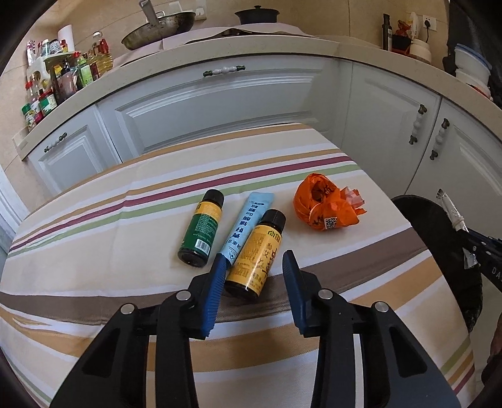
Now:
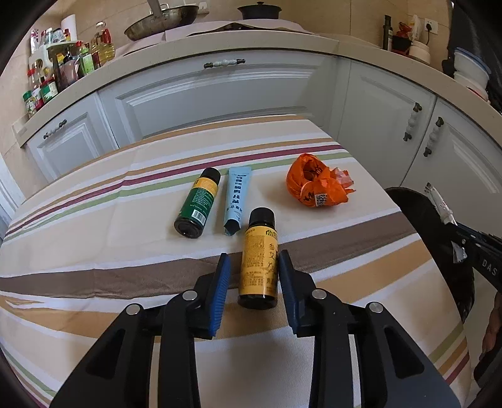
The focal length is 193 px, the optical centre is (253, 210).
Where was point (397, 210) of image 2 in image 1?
[409, 227]
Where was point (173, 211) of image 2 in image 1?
[176, 237]
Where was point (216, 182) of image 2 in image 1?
[220, 205]
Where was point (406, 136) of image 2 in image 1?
[412, 140]
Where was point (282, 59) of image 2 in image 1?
[283, 64]
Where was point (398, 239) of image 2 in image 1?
[410, 259]
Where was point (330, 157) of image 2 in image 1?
[338, 171]
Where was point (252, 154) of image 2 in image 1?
[257, 170]
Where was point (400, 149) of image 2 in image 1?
[406, 153]
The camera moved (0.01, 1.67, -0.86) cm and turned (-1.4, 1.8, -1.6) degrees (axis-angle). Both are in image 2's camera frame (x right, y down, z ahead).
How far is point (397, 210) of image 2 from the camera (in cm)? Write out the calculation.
Same point in image 1: (409, 227)
Lens distortion: too large to triangulate
Depth by eye ≈ 16.0 cm
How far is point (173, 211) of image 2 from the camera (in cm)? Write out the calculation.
Same point in image 1: (176, 237)
Lens distortion: too large to triangulate
Depth by eye ≈ 17.1 cm
